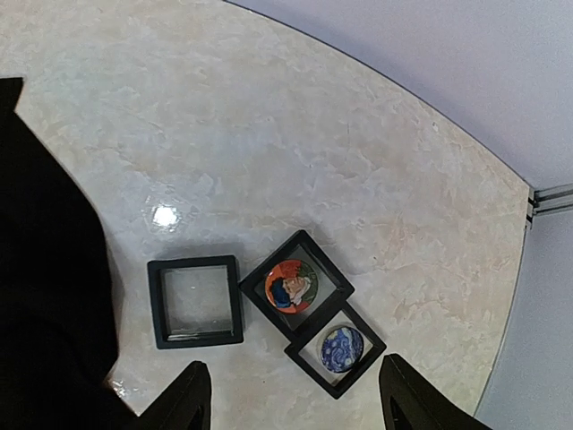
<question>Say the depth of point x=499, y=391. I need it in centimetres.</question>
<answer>29.1 centimetres</answer>
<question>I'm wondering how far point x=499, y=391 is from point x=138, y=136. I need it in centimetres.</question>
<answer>51.6 centimetres</answer>
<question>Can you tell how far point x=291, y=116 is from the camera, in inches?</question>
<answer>11.0 inches</answer>
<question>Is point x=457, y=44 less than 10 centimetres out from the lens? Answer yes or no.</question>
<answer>no</answer>
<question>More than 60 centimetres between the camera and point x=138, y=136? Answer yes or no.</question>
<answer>no</answer>
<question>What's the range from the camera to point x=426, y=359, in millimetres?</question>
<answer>276 millimetres</answer>
